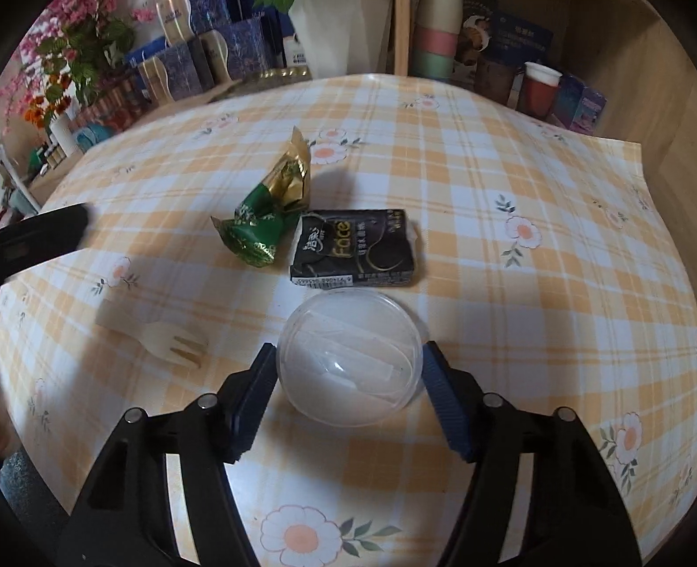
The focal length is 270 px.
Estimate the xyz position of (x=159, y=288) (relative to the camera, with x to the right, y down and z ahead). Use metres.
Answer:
(-0.134, 0.004, 0.158)

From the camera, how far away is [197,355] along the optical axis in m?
0.133

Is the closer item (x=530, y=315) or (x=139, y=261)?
(x=530, y=315)

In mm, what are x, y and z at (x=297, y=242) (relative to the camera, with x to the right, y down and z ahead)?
(-29, -23, 150)

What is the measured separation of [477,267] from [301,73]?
0.586 m

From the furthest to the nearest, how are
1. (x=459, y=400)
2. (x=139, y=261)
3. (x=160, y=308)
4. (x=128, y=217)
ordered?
(x=128, y=217) → (x=139, y=261) → (x=160, y=308) → (x=459, y=400)

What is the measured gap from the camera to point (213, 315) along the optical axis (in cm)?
14.6

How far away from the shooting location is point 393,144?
9.04 inches

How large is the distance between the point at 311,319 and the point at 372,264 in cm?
4.2

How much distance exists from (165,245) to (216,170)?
0.093 meters

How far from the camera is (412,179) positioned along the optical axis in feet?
0.657

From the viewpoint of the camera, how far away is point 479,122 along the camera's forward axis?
0.257m

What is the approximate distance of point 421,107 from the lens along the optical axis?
278 mm

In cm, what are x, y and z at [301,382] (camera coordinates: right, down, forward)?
(-2.2, 4.7, 12.2)

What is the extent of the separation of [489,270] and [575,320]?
2.87 inches

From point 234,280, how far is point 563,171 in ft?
1.131

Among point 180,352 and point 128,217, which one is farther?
point 128,217

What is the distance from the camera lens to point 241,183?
0.685 feet

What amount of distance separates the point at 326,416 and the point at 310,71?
1.590 ft

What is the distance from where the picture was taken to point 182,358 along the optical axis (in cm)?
13.1

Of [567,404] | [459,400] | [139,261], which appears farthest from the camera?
[139,261]

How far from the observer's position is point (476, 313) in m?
0.140

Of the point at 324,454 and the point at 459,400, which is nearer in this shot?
the point at 459,400
